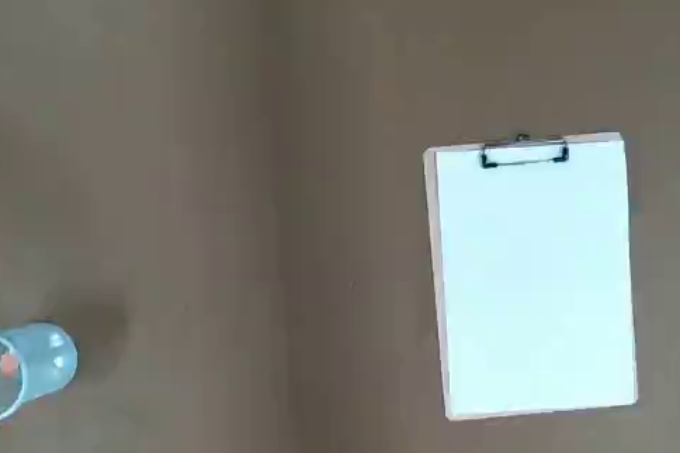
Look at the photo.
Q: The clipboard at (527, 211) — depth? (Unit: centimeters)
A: 61.3 cm
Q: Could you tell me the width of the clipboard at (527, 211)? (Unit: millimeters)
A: 222 mm
